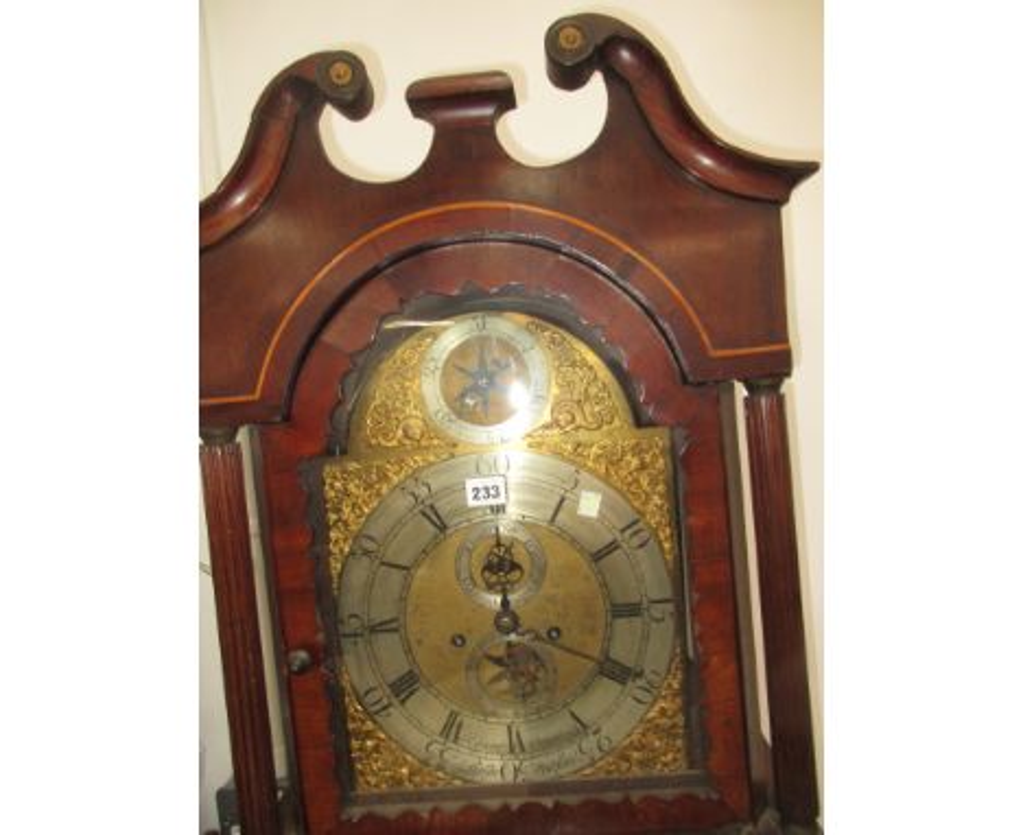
What width must the gripper clear to close on the carved wooden trim near (781,606), in cm? No need to be exact.
Answer: Measured across, the carved wooden trim near (781,606) comes to 3 cm.
How long does the carved wooden trim near (781,606) measure from end to end, in cm? No need to be exact.
Answer: The estimate for the length of the carved wooden trim near (781,606) is 38 cm.
Estimate the camera's range to the carved wooden trim near (781,606). Give it in cm. No need to be exact.
Answer: As far as I can tell, the carved wooden trim near (781,606) is 68 cm from the camera.
